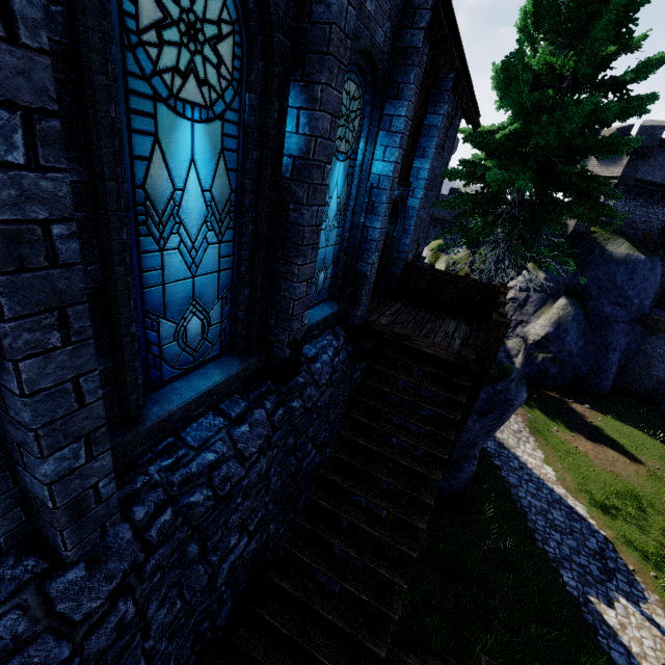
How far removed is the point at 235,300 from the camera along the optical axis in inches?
162

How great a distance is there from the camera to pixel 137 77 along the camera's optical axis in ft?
7.63

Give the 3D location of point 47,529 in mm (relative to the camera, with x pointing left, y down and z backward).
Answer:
(2161, 1492, -2520)

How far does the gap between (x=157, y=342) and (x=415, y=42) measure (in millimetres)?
6153

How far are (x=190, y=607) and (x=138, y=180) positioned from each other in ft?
15.7

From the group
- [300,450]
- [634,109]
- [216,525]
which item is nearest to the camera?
[216,525]

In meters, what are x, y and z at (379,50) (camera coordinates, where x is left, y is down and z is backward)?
(-0.73, -4.34, -5.12)

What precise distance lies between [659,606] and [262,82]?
1830 cm

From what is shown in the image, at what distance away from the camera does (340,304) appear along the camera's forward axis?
22.8ft

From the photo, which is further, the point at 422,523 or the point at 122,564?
the point at 422,523

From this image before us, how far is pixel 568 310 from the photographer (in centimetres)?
2347

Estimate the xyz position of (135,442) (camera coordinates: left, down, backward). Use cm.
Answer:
(185, 103, -312)

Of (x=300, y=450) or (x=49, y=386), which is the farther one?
(x=300, y=450)

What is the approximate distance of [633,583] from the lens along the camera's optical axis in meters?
11.7

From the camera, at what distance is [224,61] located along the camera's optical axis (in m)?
2.89

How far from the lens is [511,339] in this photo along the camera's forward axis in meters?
25.6

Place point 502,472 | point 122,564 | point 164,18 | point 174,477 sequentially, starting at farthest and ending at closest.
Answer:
1. point 502,472
2. point 174,477
3. point 122,564
4. point 164,18

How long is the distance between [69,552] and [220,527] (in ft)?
6.28

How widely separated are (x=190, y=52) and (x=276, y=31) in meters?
0.95

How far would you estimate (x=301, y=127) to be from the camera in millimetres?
3707

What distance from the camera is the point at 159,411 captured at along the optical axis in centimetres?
333

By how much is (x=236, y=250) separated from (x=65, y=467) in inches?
99.8

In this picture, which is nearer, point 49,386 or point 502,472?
point 49,386
